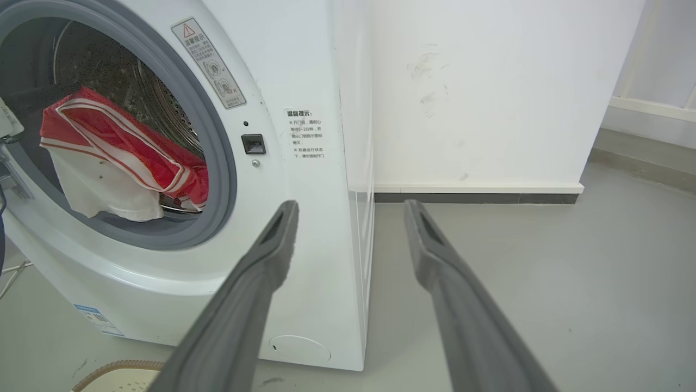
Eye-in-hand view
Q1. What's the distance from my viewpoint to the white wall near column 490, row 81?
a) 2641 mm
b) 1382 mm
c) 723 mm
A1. c

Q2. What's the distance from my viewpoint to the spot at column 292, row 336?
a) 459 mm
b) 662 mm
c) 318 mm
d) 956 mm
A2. a

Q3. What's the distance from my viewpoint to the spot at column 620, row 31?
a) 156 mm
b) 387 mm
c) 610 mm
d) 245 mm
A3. c

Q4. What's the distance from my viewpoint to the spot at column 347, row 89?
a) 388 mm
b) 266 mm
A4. b

